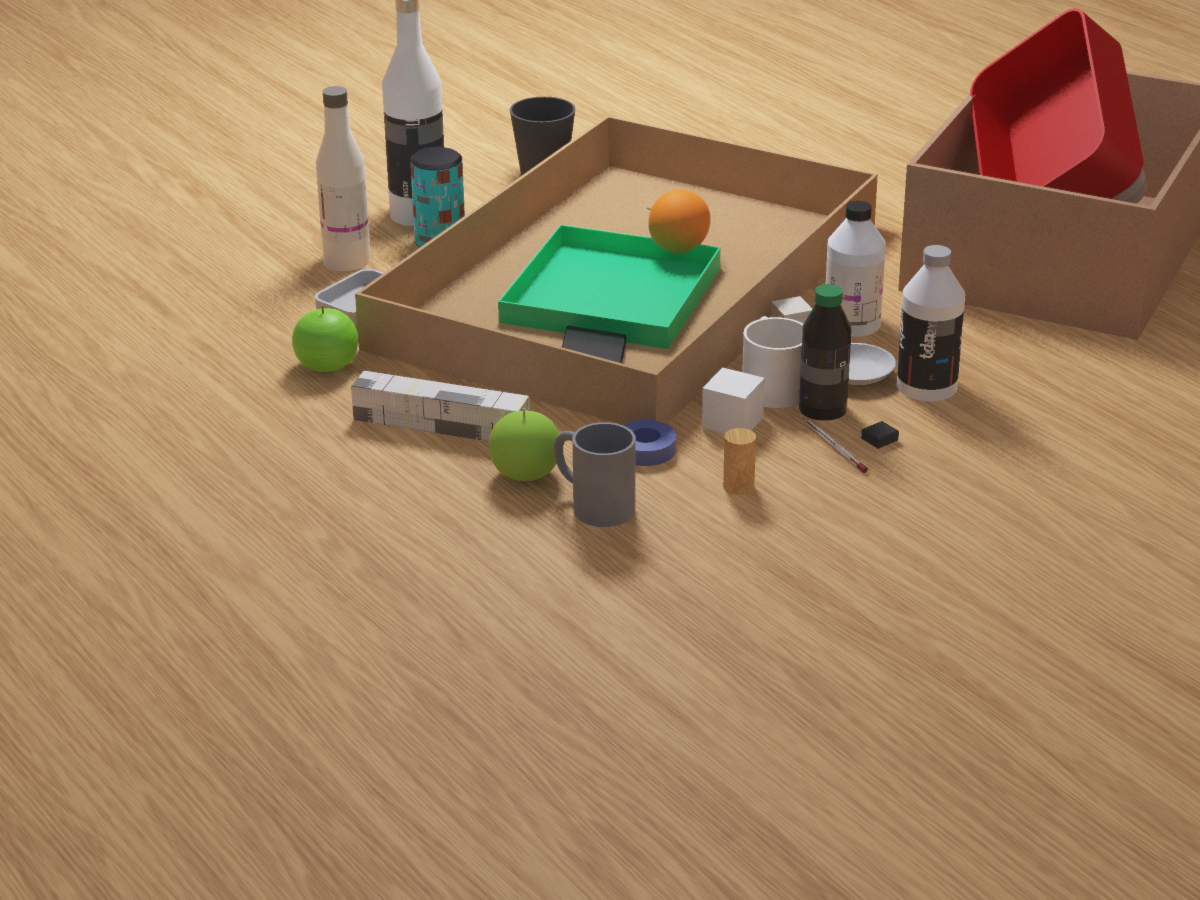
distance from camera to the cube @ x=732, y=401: 2.50 m
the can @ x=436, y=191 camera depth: 2.87 m
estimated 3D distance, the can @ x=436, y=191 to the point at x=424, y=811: 1.09 m
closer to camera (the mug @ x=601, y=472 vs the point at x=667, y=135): The mug @ x=601, y=472
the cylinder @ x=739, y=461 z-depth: 2.40 m
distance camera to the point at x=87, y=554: 2.33 m
